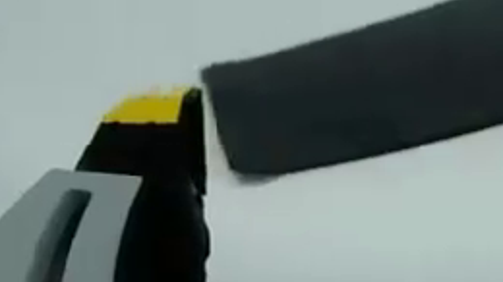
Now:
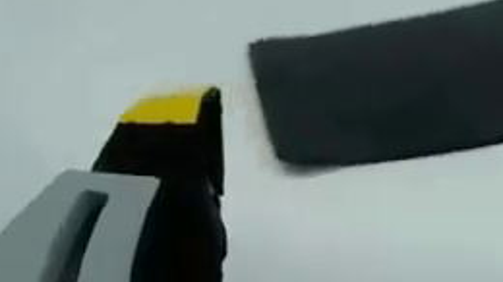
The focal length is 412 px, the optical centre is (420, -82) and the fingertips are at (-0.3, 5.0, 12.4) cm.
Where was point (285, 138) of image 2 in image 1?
[239, 151]
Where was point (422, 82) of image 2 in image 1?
[368, 89]
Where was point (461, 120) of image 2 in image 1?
[408, 121]
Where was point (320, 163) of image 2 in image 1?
[274, 171]
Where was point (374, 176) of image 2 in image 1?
[330, 179]
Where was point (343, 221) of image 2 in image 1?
[298, 221]
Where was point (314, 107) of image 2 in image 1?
[269, 120]
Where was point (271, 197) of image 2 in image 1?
[230, 206]
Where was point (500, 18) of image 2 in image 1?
[446, 21]
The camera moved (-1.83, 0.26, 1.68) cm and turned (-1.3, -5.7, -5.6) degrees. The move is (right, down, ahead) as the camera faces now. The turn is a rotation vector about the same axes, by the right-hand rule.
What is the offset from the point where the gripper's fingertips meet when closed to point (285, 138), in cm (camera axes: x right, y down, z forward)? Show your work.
In image 1: (239, 151)
Lens distortion: too large to triangulate
Depth by eye ≈ 16.5 cm
Right of the camera ≈ -6.3 cm
Down from the camera ≈ 10.3 cm
Offset = (right, down, depth) − fingertips = (-6.3, 10.3, 16.5) − (-0.3, 5.0, 12.4) = (-6.0, 5.3, 4.1) cm
Would the fingertips close on that exact spot? no
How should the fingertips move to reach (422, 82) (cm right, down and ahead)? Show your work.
In image 1: (368, 89)
Lens distortion: too large to triangulate
Depth by eye ≈ 20.9 cm
Right of the camera ≈ 0.1 cm
Down from the camera ≈ 8.8 cm
Offset = (right, down, depth) − fingertips = (0.1, 8.8, 20.9) − (-0.3, 5.0, 12.4) = (0.4, 3.8, 8.5) cm
Would the fingertips close on that exact spot? no
